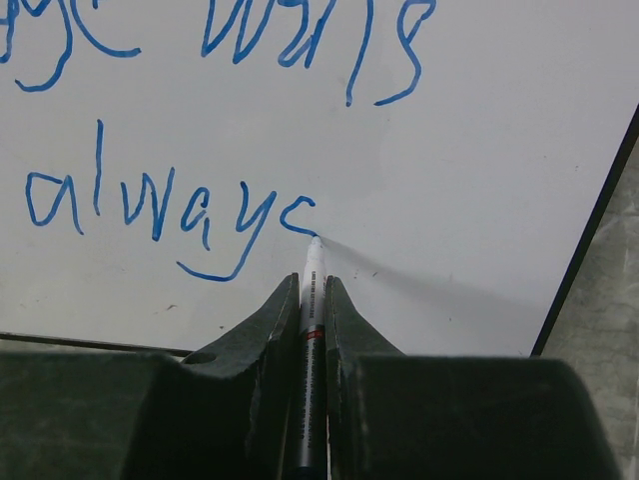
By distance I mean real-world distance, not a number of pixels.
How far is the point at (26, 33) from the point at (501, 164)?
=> 21.7cm
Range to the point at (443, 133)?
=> 17.5cm
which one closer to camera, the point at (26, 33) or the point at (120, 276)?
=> the point at (26, 33)
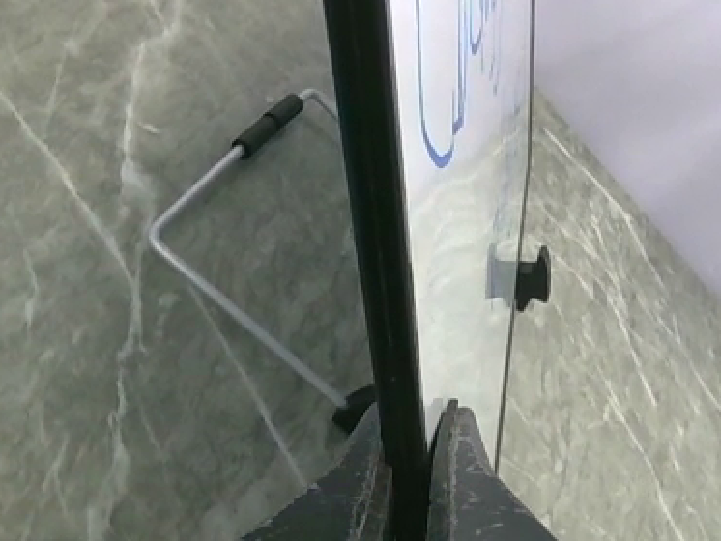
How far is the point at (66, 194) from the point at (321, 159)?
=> 13.6cm
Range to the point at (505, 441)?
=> 37.1cm
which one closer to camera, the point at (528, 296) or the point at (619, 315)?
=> the point at (528, 296)
